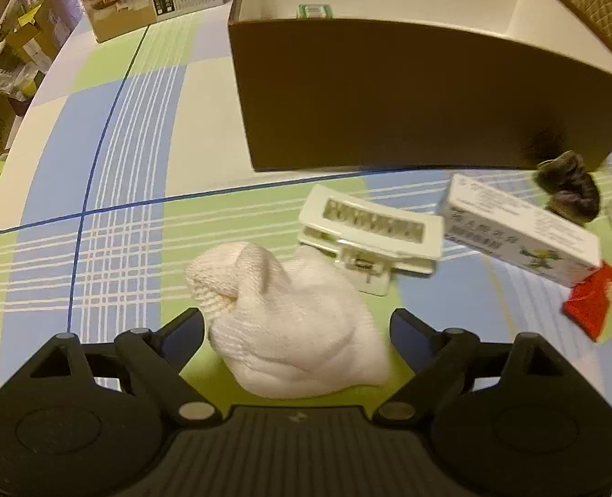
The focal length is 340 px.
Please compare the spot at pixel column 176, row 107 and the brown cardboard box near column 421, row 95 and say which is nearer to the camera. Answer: brown cardboard box near column 421, row 95
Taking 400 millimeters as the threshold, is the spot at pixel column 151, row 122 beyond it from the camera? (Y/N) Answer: N
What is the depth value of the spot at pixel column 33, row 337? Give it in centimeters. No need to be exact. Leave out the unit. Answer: 18
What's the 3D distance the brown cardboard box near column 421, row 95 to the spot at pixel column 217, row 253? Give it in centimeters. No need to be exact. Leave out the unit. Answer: 15
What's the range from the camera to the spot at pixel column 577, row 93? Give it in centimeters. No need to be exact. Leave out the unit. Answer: 17
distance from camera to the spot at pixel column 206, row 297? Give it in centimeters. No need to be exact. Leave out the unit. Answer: 17
